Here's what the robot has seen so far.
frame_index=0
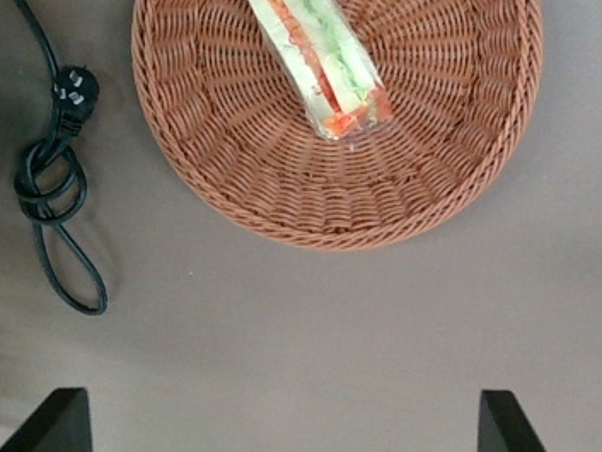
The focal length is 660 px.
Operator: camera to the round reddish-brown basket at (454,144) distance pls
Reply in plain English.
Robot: 20.2 inches from the camera.
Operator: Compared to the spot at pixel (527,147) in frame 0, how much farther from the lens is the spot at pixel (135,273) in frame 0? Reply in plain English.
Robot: Close to 3.3 inches.
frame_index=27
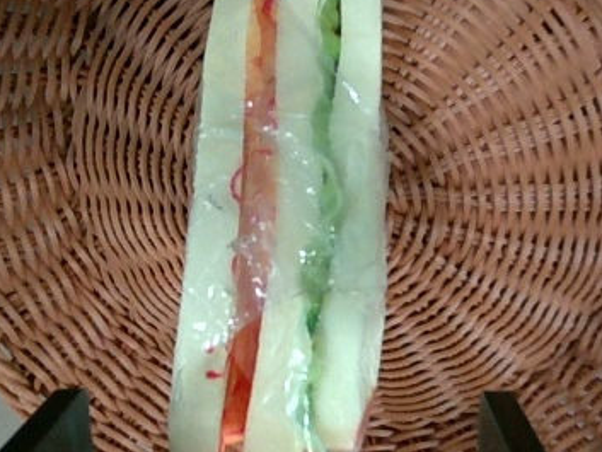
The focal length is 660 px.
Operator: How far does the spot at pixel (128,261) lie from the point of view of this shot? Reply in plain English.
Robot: 11.1 inches.
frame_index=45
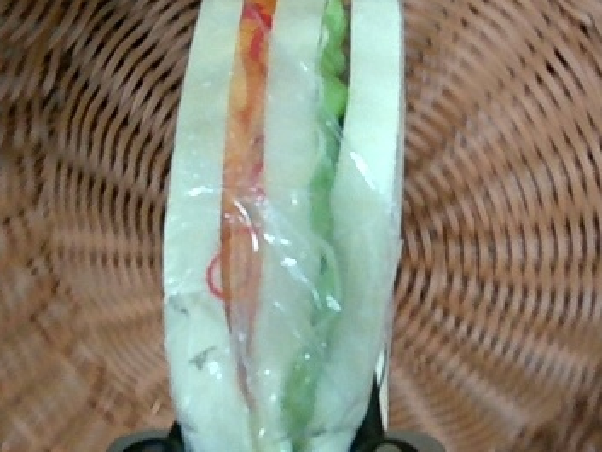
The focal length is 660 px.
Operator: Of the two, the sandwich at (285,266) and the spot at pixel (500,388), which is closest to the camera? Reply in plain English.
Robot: Closer: the sandwich at (285,266)
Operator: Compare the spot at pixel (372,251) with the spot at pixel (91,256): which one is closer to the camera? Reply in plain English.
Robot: The spot at pixel (372,251) is nearer.
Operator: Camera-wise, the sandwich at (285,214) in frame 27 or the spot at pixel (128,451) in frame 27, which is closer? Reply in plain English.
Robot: The sandwich at (285,214) in frame 27 is in front.
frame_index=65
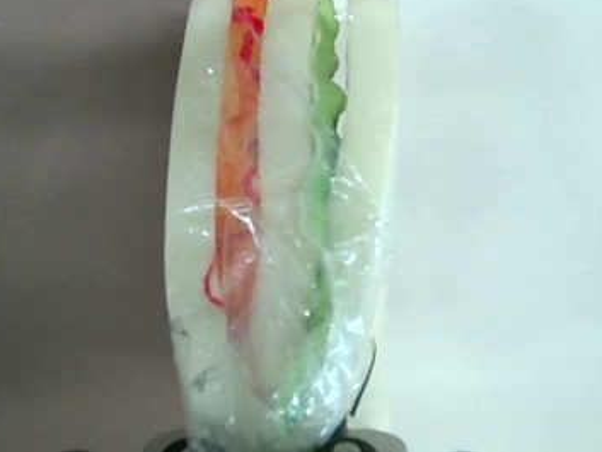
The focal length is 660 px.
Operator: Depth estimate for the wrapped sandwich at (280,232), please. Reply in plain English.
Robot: Roughly 4.6 inches.
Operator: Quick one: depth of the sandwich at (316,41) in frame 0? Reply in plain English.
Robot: Around 16.5 inches.
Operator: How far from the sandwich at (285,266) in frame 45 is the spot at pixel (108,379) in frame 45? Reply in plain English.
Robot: It comes to 6.6 inches.
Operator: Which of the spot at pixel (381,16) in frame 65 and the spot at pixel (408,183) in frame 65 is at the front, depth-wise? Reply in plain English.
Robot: It looks like the spot at pixel (381,16) in frame 65 is nearer.
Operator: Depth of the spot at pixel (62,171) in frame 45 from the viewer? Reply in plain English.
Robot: Looks like 9.6 inches.
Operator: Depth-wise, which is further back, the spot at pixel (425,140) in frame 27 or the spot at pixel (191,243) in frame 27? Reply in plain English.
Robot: Looks like the spot at pixel (425,140) in frame 27.
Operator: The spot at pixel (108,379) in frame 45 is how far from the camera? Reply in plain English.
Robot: Depth: 10.7 inches.
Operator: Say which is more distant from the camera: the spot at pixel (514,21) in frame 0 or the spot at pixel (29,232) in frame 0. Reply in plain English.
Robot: The spot at pixel (29,232) in frame 0 is more distant.
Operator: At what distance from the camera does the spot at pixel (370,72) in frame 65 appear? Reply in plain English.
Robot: Close to 5.0 inches.
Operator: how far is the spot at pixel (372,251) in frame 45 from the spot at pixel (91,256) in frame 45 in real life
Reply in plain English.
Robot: About 6.1 inches, straight-line.
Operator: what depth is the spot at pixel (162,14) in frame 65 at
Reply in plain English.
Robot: I'd say 10.0 inches.
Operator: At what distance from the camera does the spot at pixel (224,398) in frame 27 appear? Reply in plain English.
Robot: It's roughly 6.1 inches from the lens.
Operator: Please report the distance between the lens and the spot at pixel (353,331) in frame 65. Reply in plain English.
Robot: About 4.7 inches from the camera.
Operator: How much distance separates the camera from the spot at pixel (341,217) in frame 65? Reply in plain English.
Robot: It's about 4.8 inches away.
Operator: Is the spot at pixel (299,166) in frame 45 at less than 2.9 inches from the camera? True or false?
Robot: false
